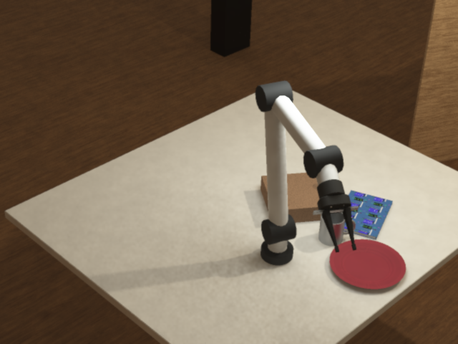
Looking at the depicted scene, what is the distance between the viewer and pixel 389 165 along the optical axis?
9.975 feet

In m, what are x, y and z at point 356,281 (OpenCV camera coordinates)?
(0.371, 0.319, 2.513)

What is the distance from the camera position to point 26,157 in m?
4.108

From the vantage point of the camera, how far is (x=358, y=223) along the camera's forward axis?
2.739 m

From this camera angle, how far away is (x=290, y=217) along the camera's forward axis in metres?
2.547

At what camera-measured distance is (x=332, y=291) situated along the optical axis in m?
2.491

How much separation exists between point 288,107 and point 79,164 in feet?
6.371

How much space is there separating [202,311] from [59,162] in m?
1.880

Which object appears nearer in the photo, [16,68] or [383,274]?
[383,274]

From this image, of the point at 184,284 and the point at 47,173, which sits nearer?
the point at 184,284

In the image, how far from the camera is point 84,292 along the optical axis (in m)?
3.348

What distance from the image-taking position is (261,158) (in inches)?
120.35

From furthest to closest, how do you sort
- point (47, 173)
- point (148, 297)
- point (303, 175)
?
point (47, 173) > point (303, 175) > point (148, 297)

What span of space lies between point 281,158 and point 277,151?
2.7 cm

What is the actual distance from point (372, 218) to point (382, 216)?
0.036 m

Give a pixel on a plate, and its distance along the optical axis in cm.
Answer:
[368, 264], 258.7 cm

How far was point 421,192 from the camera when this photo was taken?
114.69 inches

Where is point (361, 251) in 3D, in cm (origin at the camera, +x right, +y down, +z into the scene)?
(40.7, 24.3, 263.7)
